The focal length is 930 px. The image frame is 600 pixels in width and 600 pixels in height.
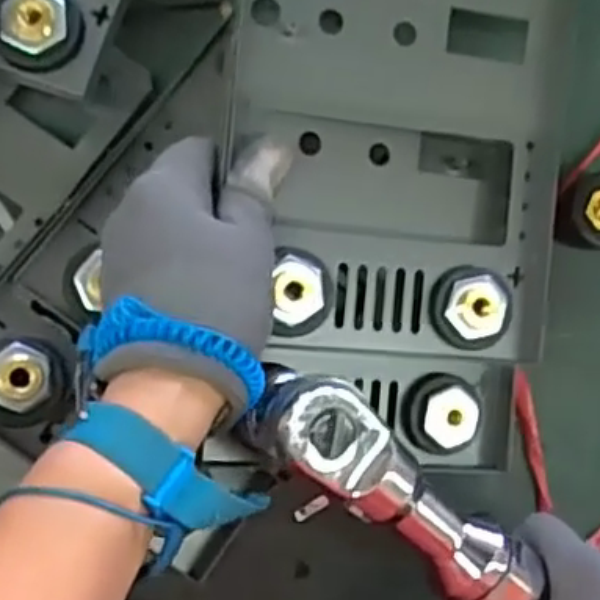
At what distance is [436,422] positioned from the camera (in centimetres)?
42.4

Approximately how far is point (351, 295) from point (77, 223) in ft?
0.414

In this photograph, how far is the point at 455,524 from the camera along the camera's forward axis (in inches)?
14.03

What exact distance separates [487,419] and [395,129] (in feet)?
0.481

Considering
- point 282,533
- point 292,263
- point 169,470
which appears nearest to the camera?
point 169,470

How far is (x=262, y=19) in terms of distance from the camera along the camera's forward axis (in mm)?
398

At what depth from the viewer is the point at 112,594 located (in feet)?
1.025

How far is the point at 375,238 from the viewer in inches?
16.46

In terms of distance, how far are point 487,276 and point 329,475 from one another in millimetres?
133

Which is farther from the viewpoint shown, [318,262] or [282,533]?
[282,533]

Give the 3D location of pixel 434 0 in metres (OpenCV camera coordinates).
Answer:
(0.060, -0.132, 0.415)

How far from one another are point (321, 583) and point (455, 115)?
240 mm

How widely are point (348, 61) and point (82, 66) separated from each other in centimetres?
11.4

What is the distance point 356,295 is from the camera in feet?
1.361

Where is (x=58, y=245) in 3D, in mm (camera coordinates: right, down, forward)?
(-107, -24, 416)

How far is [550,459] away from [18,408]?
0.268 metres

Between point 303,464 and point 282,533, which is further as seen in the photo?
point 282,533

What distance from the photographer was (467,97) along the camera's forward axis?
1.397 feet

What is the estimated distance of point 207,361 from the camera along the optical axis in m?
0.335

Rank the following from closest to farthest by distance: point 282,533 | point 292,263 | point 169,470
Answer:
point 169,470
point 292,263
point 282,533

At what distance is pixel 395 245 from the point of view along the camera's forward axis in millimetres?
420

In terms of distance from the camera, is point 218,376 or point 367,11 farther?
point 367,11

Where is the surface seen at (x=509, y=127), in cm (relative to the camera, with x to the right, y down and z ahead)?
(9.7, -8.0, 43.1)
